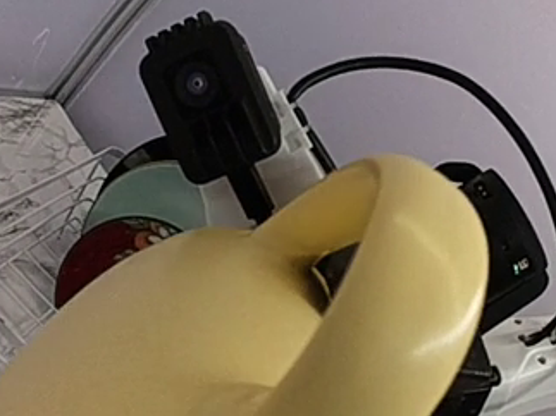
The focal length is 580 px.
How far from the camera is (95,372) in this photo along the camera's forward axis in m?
0.070

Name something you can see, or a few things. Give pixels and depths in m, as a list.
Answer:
- yellow mug [140,415]: 0.064 m
- black housing [512,239]: 0.240 m

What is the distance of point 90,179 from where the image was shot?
0.758m

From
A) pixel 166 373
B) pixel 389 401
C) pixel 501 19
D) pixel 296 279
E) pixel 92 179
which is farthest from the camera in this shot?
pixel 92 179

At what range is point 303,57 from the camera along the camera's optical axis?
0.731m

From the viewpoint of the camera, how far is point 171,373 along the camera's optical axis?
0.071m

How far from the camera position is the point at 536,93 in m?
0.633

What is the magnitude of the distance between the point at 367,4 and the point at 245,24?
6.61 inches

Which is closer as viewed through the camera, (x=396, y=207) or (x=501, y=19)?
(x=396, y=207)

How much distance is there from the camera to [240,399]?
68 mm

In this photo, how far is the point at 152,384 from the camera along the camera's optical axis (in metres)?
0.069

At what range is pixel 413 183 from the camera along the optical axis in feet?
0.211

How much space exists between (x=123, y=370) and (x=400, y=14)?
26.98 inches

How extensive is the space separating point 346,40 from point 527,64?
22.7 centimetres

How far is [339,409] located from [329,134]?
0.688 metres

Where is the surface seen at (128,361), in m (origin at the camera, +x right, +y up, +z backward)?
(-0.020, -0.020, -0.072)

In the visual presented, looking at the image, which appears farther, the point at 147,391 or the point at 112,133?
the point at 112,133

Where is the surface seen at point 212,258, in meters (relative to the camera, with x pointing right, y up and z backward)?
(-0.011, -0.009, -0.101)
